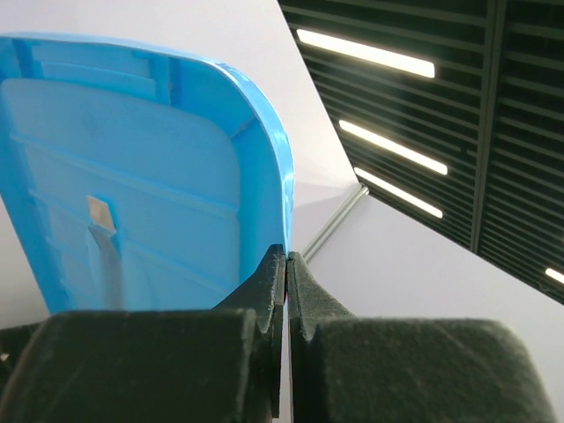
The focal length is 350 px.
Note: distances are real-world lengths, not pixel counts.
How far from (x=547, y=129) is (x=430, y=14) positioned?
3.342 feet

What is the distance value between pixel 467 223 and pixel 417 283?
10.940 feet

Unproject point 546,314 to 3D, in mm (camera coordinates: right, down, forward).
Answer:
(623, 239, 816)

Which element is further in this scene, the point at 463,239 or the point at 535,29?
the point at 463,239

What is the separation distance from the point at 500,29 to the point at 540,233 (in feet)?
6.82

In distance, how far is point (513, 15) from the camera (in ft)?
5.69

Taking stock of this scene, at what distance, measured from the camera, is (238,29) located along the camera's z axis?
1.932ft

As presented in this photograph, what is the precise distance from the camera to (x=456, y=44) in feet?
6.85

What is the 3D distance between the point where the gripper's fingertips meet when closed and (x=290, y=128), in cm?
66.9

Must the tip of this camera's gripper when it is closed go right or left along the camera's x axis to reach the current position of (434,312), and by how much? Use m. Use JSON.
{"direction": "right", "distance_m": 0.381}

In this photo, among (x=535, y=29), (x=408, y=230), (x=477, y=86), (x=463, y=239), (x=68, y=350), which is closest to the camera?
(x=68, y=350)

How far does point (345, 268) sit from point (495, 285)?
0.39 m

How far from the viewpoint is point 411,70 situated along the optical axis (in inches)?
98.95

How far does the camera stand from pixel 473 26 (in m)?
1.98

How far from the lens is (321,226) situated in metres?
1.07

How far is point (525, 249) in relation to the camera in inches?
135.16

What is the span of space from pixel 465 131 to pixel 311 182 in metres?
2.28

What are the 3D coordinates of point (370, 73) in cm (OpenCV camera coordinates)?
(69.7, -118.2, 287.1)

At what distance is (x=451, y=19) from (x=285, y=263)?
95.48 inches

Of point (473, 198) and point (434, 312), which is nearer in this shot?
point (434, 312)

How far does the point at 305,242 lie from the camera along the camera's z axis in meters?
1.05

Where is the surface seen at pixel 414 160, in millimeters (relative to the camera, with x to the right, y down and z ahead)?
(1298, -549, 3503)

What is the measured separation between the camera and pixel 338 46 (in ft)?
9.43

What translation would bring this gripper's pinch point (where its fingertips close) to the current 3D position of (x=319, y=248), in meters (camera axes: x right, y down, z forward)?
(0.099, 0.087, 0.915)

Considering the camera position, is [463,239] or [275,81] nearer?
[275,81]

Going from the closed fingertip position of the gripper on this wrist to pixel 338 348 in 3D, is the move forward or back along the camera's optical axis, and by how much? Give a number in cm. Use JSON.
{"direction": "back", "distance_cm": 11.7}

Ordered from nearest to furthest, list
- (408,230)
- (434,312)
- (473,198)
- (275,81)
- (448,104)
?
(275,81) < (434,312) < (408,230) < (448,104) < (473,198)
